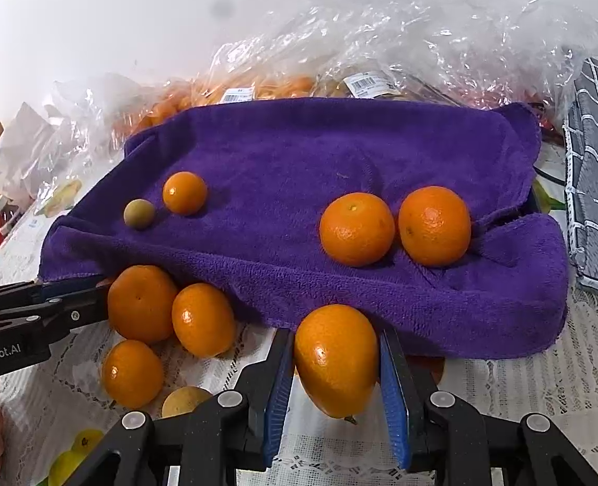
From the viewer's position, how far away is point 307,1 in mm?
328

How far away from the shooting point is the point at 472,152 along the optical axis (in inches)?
8.86

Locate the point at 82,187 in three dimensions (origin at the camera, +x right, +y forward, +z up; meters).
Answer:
(-0.275, 0.338, 0.071)

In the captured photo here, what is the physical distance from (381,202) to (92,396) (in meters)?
0.20

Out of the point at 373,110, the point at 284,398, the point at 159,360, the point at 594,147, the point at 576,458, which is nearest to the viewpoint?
the point at 576,458

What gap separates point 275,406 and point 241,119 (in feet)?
0.97

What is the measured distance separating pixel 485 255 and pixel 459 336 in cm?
6.3

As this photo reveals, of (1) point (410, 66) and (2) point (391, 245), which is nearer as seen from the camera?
(2) point (391, 245)

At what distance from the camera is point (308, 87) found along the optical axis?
0.34 metres

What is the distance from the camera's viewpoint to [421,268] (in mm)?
155

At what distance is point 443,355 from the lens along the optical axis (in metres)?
0.12

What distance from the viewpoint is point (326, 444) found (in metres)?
0.11

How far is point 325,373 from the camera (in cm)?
9.9

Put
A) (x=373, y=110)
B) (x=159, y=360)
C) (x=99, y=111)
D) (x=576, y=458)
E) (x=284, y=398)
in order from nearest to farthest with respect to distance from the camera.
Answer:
(x=576, y=458), (x=284, y=398), (x=159, y=360), (x=373, y=110), (x=99, y=111)

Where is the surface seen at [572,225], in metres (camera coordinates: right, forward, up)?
(0.167, 0.146, 0.013)

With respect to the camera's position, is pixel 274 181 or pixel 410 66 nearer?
pixel 274 181

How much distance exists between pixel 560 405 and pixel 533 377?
20mm

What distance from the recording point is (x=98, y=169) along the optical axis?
0.36 m

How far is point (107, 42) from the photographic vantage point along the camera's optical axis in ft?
1.40

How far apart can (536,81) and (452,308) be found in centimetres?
25.9

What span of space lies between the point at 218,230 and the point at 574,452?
21.6 centimetres

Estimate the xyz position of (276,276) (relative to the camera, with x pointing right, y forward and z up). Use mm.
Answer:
(-9, 133, -14)

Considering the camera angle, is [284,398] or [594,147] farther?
[594,147]
